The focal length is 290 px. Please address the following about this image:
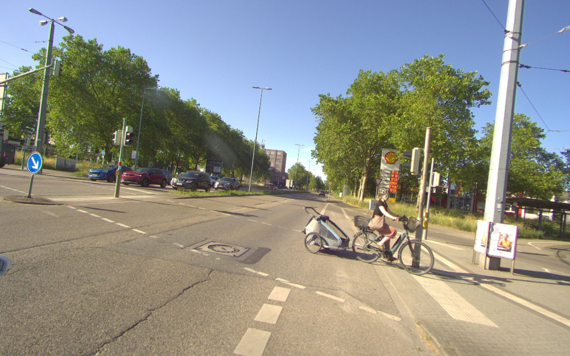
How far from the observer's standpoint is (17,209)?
7303 millimetres

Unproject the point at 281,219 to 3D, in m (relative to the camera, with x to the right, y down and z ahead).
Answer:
(-0.23, 1.45, 13.32)

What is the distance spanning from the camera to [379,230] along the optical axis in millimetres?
6603

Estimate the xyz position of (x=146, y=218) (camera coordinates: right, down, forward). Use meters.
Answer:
(-4.09, 0.91, 8.57)

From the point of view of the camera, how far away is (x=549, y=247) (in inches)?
669

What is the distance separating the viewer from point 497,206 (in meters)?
8.04

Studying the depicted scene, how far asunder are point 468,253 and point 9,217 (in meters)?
13.3

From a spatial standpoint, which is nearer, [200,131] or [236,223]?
[236,223]

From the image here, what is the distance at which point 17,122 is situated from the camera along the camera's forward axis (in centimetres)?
4823

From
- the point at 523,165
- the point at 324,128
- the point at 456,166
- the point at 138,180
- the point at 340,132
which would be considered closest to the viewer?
the point at 138,180

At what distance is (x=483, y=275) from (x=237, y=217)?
8.21 m

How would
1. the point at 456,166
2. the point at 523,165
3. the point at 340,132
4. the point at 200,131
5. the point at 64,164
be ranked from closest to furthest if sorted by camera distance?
the point at 456,166
the point at 340,132
the point at 64,164
the point at 523,165
the point at 200,131

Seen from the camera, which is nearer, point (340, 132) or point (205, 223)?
point (205, 223)

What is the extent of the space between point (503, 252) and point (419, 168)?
3516 millimetres

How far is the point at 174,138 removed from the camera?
50757 mm

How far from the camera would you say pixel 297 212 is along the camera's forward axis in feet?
59.3

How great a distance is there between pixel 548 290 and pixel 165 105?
49911 mm

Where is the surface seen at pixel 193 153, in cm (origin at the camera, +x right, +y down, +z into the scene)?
(-2030, -681, 6398)

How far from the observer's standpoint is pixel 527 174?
39.1 m

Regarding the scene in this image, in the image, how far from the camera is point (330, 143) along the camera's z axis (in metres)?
34.5

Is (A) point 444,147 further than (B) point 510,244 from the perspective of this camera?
Yes

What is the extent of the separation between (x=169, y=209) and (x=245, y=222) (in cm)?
297

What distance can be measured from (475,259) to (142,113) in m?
44.3
